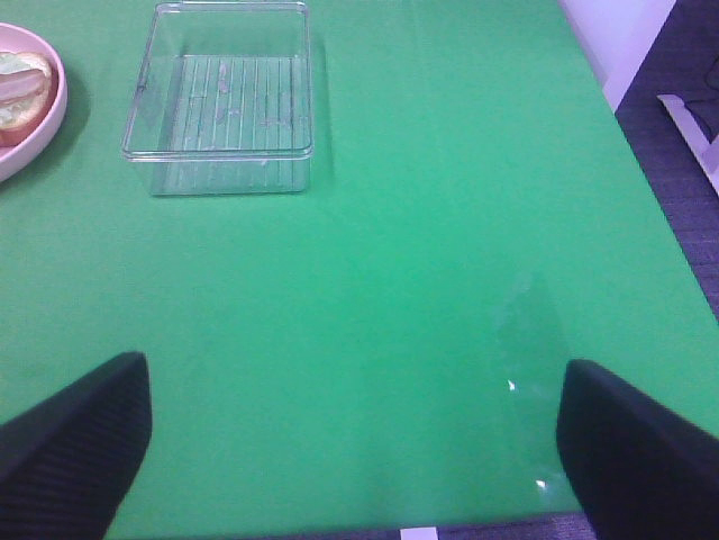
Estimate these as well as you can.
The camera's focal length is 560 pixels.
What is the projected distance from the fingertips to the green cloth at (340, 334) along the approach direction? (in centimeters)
22.1 centimeters ahead.
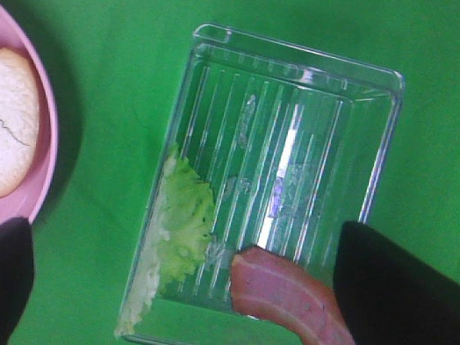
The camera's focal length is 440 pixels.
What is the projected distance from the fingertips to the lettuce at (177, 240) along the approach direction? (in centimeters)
16.0 centimeters ahead.
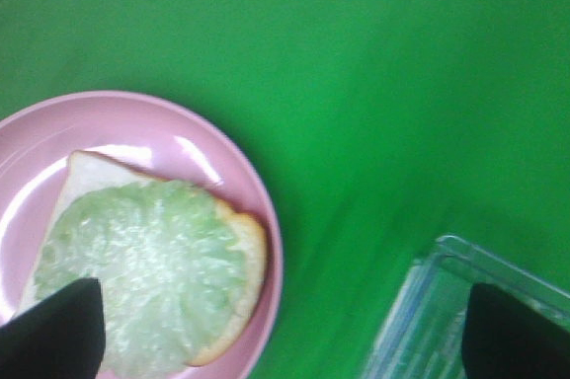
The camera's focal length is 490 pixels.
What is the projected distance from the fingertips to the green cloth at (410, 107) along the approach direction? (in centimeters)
23.2 centimeters ahead.
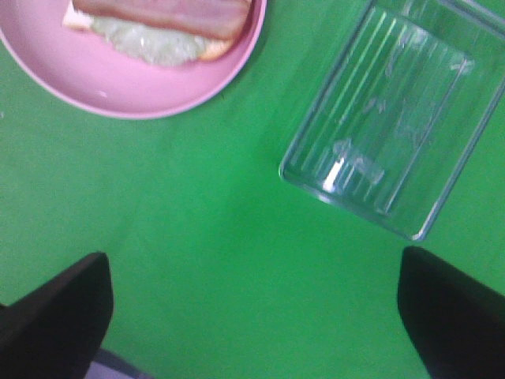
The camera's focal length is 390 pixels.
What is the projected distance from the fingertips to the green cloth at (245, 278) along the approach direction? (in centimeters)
20.9 centimeters ahead.
